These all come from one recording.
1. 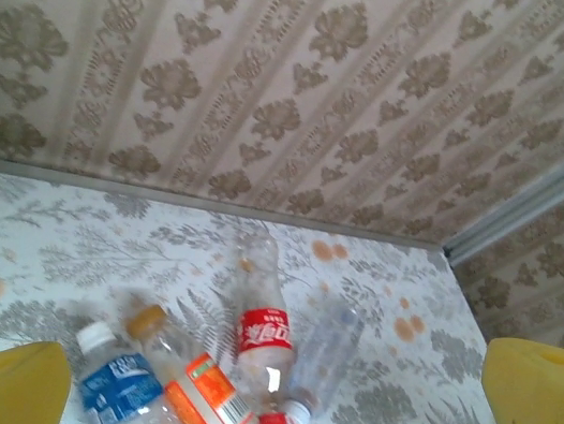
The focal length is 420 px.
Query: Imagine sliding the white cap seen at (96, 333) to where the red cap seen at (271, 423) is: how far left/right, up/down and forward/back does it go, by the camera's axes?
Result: Right by 162 millimetres, down by 102 millimetres, forward by 38 millimetres
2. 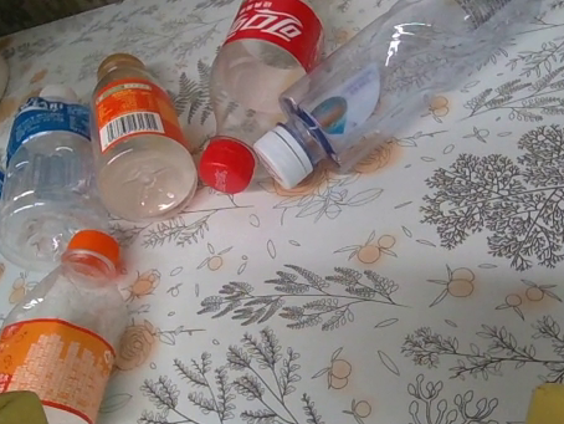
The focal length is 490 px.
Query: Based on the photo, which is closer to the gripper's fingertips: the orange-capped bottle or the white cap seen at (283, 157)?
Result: The white cap
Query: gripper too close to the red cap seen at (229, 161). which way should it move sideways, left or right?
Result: Right
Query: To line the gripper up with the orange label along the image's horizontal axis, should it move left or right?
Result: Left
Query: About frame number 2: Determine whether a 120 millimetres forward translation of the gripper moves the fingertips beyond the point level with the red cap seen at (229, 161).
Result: Nope
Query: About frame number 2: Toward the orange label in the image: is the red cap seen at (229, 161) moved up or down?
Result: Down
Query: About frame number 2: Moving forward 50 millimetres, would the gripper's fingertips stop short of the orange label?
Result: Yep
